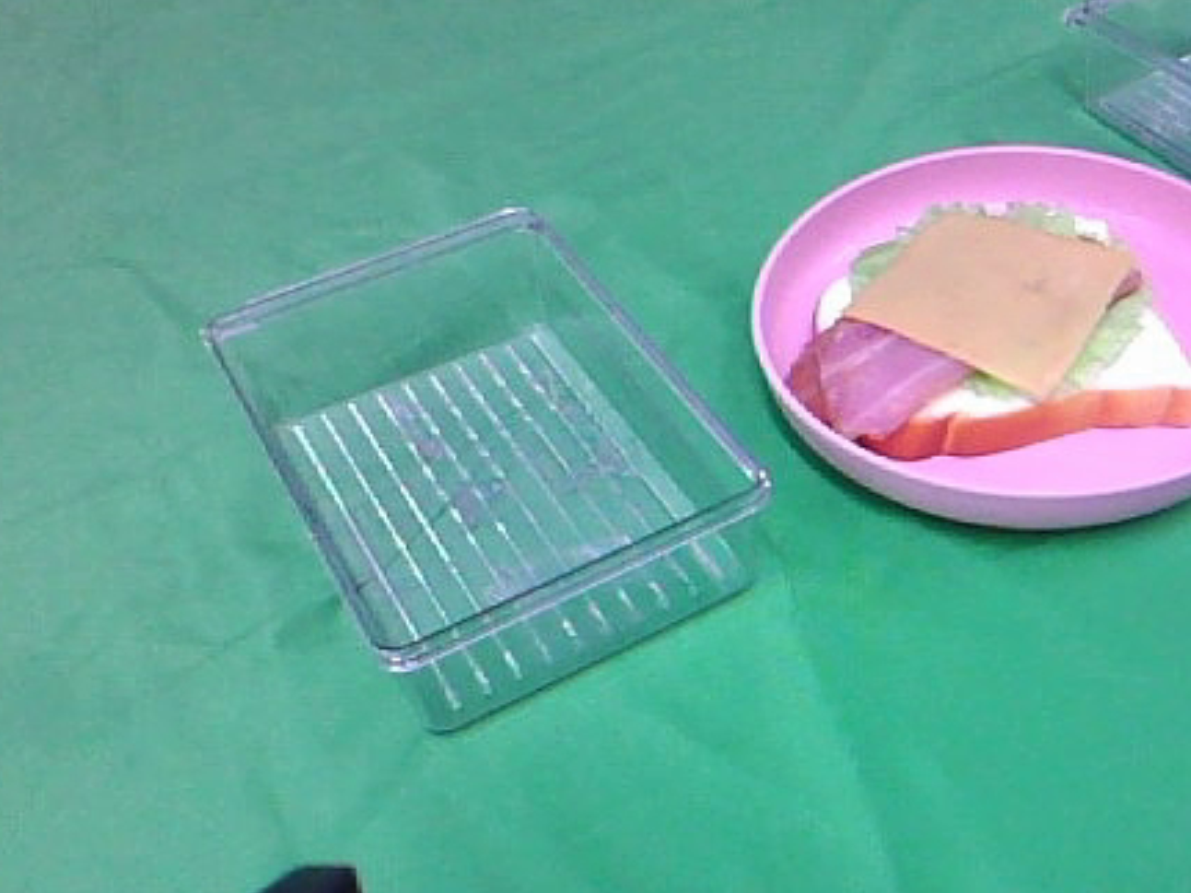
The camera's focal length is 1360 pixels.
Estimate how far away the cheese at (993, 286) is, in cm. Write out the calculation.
True size ~ 8.2 cm
Edge pixels: (904, 247), (1089, 328)
Size in pixels = sqrt((1089 - 904)**2 + (328 - 247)**2) = 202 px
Depth = focal length * true size / size in pixels = 1360 * 8.2 / 202 = 55.2 cm
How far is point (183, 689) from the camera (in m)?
0.452
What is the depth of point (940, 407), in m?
0.495
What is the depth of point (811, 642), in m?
0.456
